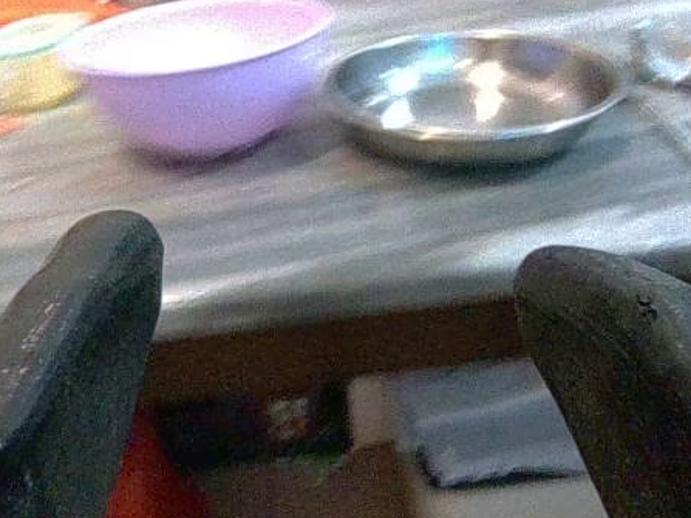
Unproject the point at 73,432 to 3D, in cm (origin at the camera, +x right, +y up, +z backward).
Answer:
(-2.9, -1.9, -6.7)

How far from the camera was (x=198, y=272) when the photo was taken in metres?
0.264

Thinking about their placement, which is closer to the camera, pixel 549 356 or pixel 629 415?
pixel 629 415

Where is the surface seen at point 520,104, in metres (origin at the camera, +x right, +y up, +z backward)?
(0.100, 0.089, -0.359)

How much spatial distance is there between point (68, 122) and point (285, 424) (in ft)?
2.326

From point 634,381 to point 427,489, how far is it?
748mm

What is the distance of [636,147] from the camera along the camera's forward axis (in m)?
0.325

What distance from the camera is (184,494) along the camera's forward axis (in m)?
0.849

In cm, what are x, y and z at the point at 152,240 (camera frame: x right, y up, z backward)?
(-3.0, 0.3, -9.5)

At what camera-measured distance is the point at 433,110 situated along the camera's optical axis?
0.364m

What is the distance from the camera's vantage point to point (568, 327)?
3.55 inches

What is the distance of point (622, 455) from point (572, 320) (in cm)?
1.8

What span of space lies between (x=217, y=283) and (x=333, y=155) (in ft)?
0.374

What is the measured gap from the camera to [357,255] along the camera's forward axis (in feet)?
0.876

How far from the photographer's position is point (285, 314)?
0.260 meters

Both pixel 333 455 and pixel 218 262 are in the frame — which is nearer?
pixel 218 262

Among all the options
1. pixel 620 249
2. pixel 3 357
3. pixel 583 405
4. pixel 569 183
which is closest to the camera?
pixel 3 357

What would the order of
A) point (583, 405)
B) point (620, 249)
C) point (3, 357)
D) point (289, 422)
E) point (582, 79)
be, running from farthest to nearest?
point (289, 422), point (582, 79), point (620, 249), point (583, 405), point (3, 357)

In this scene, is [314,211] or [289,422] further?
[289,422]

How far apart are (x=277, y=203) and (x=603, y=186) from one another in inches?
6.06

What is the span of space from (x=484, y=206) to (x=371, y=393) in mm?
699

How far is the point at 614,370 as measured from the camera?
7.9 centimetres

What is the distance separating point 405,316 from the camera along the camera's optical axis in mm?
266
